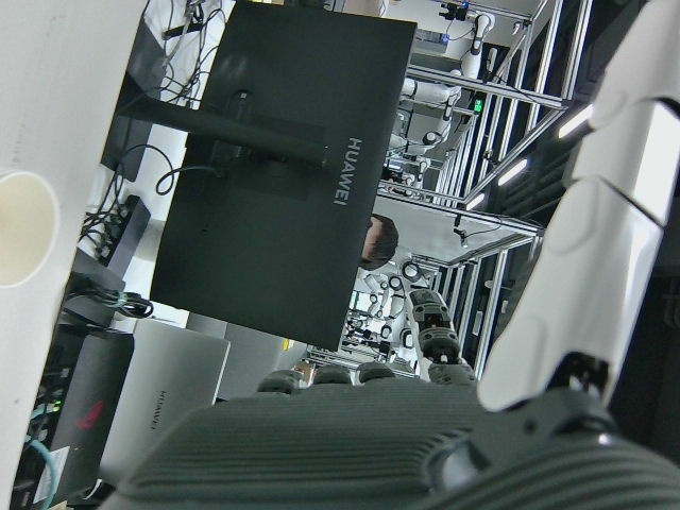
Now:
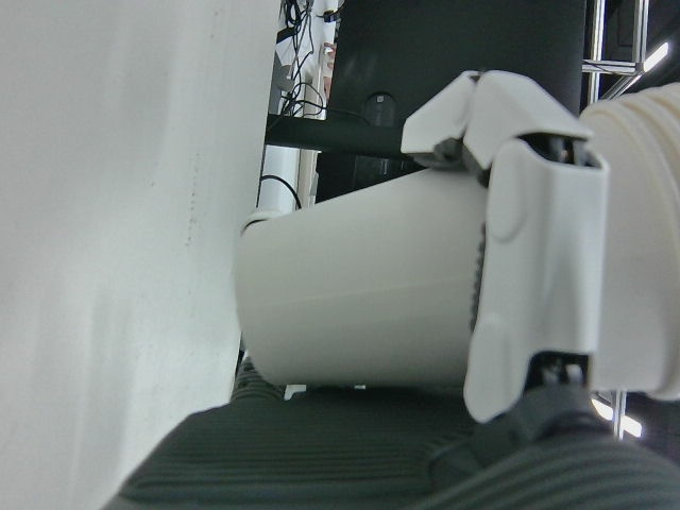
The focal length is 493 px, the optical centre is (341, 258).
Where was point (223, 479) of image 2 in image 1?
on the gripper
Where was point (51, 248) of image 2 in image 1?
out of view
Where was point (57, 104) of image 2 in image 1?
out of view
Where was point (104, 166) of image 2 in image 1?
out of view
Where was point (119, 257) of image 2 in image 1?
out of view
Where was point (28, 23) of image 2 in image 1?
out of view
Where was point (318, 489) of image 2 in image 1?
on the gripper
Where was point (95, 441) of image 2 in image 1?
out of view
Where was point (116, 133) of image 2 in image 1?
out of view
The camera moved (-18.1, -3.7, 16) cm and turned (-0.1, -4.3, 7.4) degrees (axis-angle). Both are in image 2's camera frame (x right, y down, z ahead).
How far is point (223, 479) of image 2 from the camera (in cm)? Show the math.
Match in image 1: it moves with the camera, so can't triangulate
Estimated depth ≈ 8.1 cm
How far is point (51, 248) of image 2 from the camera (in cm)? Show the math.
Match in image 1: out of view, so can't triangulate
Estimated depth ≈ 19.9 cm
